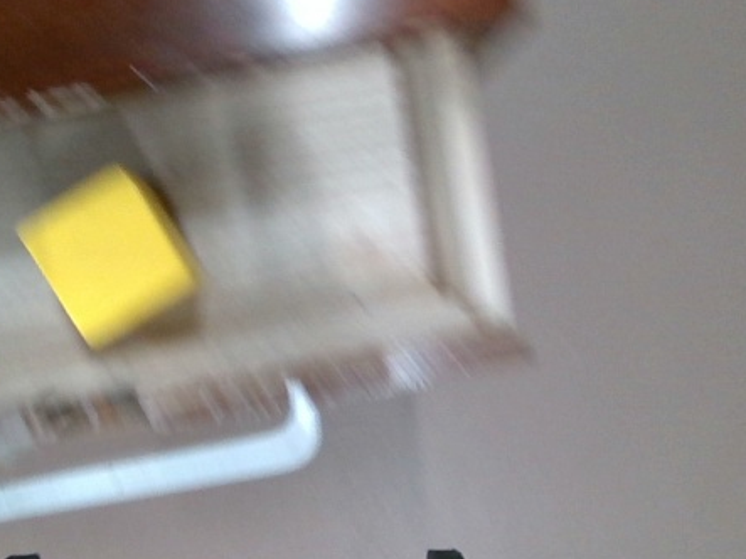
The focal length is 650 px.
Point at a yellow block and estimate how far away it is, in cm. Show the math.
Position in the image: (115, 260)
Edges: (54, 289), (167, 219)
Apparent size = sqrt((167 - 54)**2 + (289 - 219)**2) = 133 px
Actual size ~ 5.3 cm
Distance from the camera = focal length * actual size / apparent size = 650 * 5.3 / 133 = 25.9 cm
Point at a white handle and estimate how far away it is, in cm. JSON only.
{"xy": [277, 450], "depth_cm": 41.5}
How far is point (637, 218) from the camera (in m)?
0.41
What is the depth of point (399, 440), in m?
0.42
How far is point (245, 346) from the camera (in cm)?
28.7
